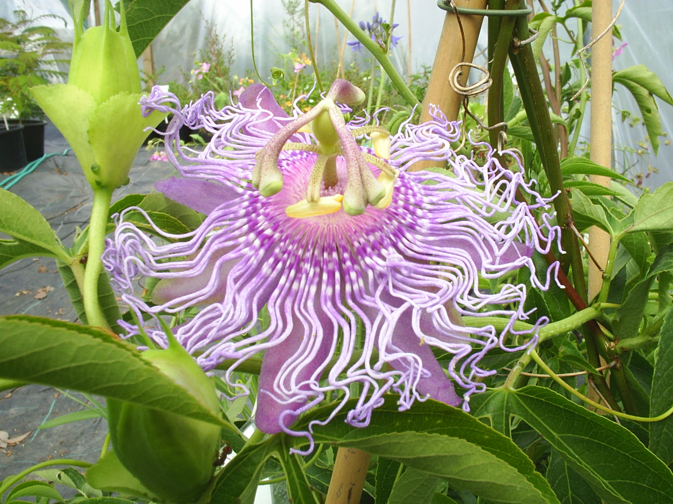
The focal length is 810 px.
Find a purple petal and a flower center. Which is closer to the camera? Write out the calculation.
Purple petal: pixel (303, 374), depth ≈ 19.1 cm
Flower center: pixel (326, 157), depth ≈ 21.6 cm
Compare the depths: 19.1 < 21.6
Closer: purple petal
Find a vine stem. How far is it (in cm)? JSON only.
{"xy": [96, 256], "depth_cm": 19.8}
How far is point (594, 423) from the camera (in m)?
0.21
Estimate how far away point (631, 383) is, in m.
0.26
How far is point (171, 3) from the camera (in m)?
0.23
